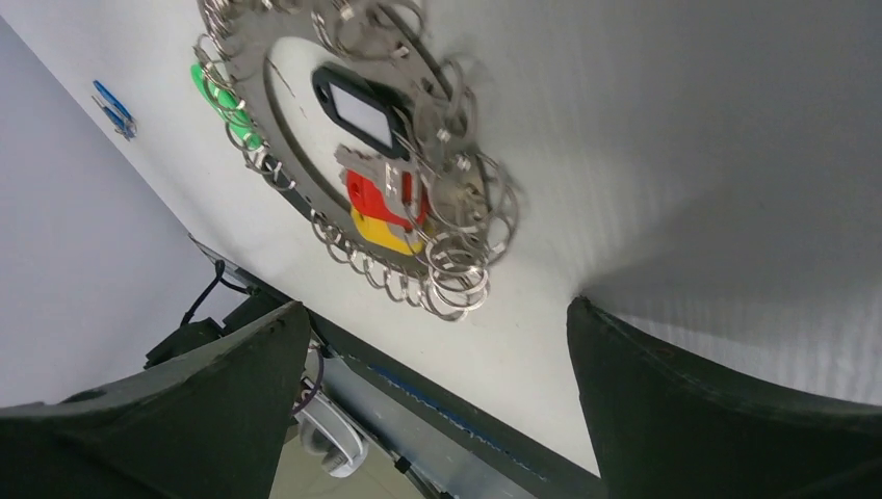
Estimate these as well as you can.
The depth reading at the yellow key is 0.19 meters.
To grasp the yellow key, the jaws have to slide left.
